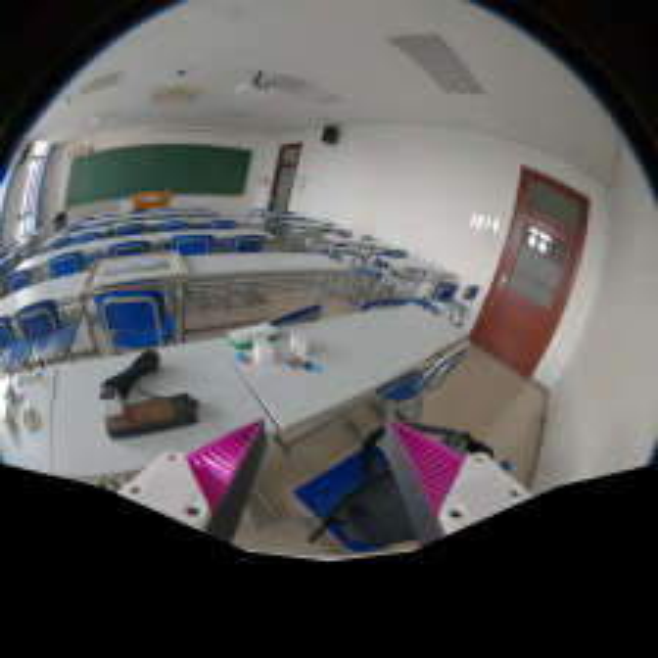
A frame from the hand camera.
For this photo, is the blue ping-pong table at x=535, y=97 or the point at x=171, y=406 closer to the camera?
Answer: No blue ping-pong table in view, so I can't say.
Which has the lower depth value, the point at x=342, y=383 or the green chalkboard?
Answer: the point at x=342, y=383
